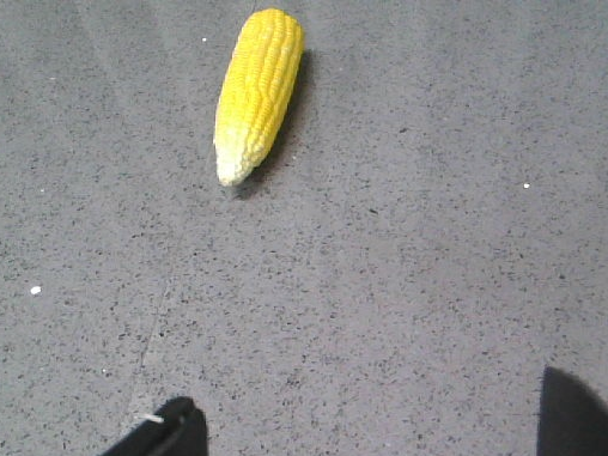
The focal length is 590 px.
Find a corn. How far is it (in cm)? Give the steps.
Pixel: (257, 84)
Opposite edges: (221, 88), (284, 107)
Size in the image = √((284 - 221)² + (107 - 88)²) = 66 px
Physical size ≈ 4.5 cm
Distance = focal length · physical size / size in the image = 590 · 4.5 / 66 = 40.2 cm
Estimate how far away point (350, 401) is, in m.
0.301
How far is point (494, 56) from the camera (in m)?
0.502
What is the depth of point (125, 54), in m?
0.524
